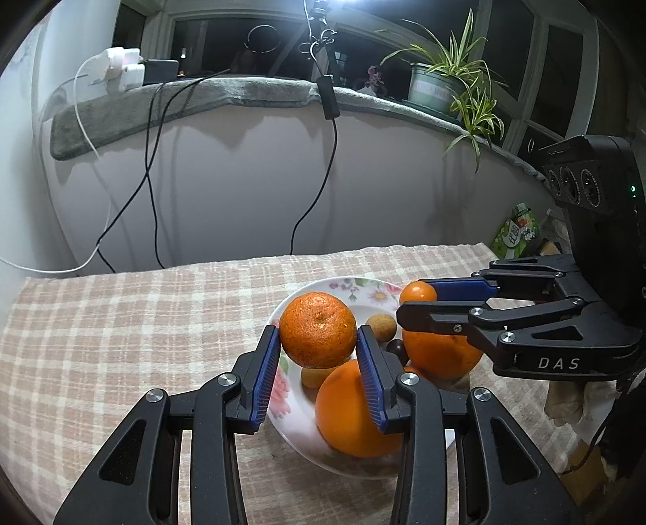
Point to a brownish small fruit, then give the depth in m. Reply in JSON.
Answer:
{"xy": [382, 326], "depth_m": 0.207}

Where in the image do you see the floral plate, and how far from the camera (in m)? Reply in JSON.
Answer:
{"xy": [355, 288], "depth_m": 0.237}

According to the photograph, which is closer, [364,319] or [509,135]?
[364,319]

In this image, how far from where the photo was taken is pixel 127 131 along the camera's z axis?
233mm

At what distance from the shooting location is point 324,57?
0.30 metres

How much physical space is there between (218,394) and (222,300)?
0.18 metres

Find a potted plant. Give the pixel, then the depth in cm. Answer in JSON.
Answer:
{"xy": [440, 85], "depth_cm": 36.6}

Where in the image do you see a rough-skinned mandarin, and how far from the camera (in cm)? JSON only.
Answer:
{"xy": [318, 330], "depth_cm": 10.7}

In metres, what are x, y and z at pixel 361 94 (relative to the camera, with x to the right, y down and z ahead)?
(0.067, -0.272, 0.315)

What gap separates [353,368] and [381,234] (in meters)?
0.45

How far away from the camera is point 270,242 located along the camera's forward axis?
467mm

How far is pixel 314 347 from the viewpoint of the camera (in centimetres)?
10.5

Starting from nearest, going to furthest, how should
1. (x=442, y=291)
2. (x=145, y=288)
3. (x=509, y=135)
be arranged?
(x=442, y=291) → (x=145, y=288) → (x=509, y=135)

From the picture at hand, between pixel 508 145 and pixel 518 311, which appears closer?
pixel 518 311

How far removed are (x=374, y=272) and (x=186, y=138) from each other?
0.32m

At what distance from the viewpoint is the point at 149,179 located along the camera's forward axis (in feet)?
0.92

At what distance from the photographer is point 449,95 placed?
374 mm

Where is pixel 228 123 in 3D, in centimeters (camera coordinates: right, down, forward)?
(-12.7, -20.6, 29.4)

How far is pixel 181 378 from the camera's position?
16.5cm

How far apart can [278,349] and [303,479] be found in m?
0.11

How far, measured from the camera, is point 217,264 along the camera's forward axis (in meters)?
0.27
